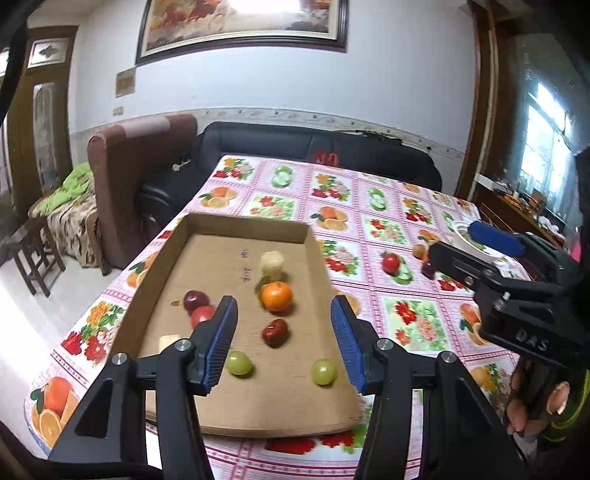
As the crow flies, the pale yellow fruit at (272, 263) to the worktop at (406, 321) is 0.19 meters.
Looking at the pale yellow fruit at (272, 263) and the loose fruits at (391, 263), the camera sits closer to the pale yellow fruit.
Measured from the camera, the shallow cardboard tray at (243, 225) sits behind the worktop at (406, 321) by 0.11 meters.
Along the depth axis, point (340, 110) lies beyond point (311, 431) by 1.37 meters.
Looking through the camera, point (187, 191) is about 1.24 meters away.
